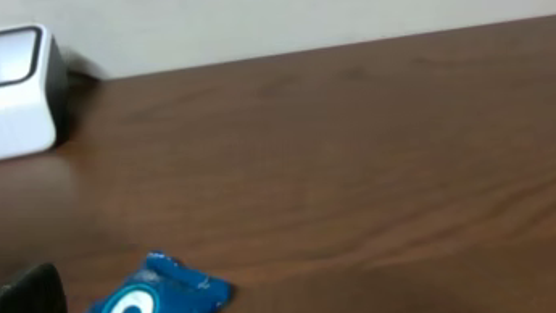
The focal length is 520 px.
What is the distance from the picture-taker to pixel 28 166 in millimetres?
482

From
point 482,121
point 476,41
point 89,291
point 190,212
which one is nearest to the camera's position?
point 89,291

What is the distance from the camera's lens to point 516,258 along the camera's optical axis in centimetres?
30.5

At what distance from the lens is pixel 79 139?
50.8 centimetres

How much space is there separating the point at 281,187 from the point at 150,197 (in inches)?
3.98

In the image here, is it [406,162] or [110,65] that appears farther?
[110,65]

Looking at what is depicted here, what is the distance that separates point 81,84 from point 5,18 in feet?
0.33

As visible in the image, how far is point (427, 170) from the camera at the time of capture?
15.32 inches

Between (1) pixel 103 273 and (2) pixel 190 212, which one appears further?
(2) pixel 190 212

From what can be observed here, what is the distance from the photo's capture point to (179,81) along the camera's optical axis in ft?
1.92

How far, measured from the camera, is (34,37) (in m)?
0.51

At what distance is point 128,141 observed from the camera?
0.49 meters

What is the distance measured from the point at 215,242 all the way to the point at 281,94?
0.21 m

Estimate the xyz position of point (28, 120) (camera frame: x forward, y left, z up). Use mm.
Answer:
(471, 215, 32)

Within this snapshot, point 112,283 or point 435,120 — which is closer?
point 112,283

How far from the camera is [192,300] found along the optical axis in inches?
11.63

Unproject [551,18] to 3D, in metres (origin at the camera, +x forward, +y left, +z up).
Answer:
(0.588, -0.328, 0.164)

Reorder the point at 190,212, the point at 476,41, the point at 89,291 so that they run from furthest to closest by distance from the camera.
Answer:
the point at 476,41
the point at 190,212
the point at 89,291

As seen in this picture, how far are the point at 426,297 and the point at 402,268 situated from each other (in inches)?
1.01

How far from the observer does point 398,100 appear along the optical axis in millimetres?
481

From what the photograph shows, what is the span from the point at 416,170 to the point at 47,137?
0.32 m

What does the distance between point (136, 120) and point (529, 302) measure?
0.39 metres

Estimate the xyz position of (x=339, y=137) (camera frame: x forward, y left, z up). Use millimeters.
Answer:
(444, -53, 16)
